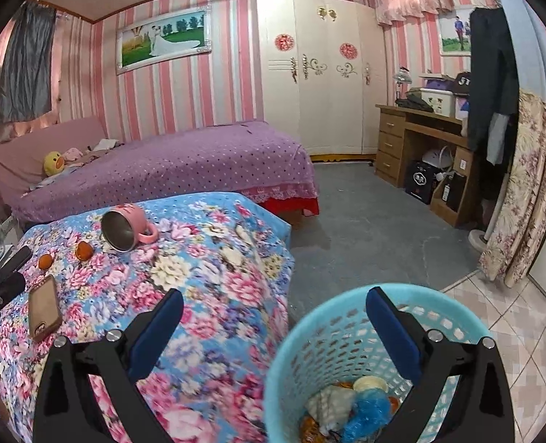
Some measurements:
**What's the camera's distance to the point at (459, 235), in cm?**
110.9 centimeters, roughly.

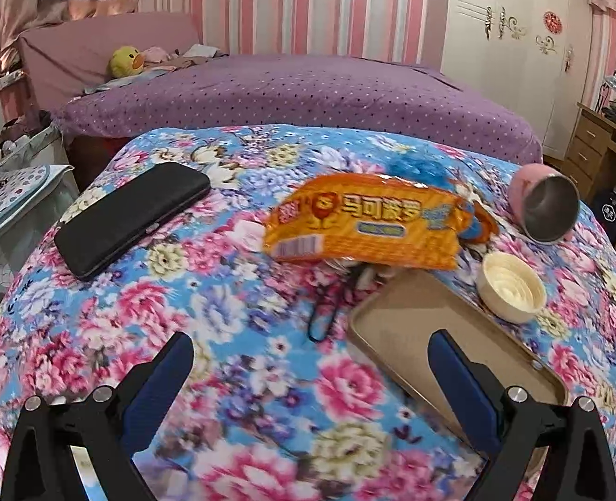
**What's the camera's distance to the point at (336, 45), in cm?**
218.9 centimeters, roughly.

